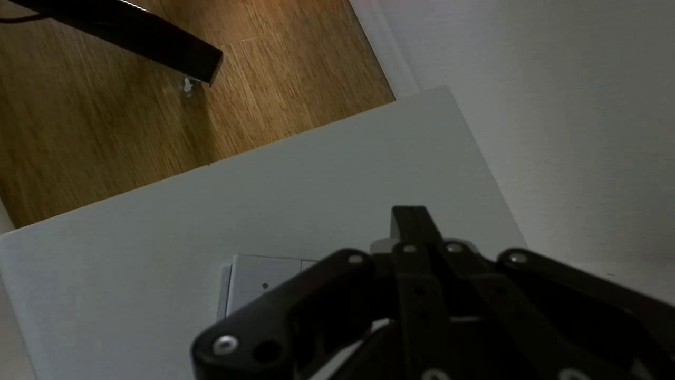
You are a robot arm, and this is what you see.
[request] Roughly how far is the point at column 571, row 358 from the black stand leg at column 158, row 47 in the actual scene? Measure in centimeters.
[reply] 81.1 cm
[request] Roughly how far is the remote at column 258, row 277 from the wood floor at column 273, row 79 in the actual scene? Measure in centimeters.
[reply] 77.4 cm
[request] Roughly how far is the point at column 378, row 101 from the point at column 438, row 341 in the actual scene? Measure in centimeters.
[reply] 94.9 cm
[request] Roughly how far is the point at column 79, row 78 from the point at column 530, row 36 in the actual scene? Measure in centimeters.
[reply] 86.1 cm
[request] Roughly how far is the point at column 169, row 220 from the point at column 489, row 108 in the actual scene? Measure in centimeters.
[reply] 66.4 cm
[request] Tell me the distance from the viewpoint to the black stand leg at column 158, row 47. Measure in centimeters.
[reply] 72.3 cm
